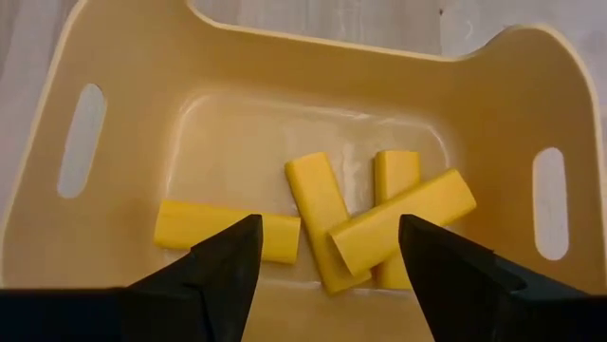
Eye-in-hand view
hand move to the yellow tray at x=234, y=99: 2.1 inches left, 1.3 inches up and 3.6 inches forward
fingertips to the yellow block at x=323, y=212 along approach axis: 1.9 inches
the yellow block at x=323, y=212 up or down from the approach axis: down
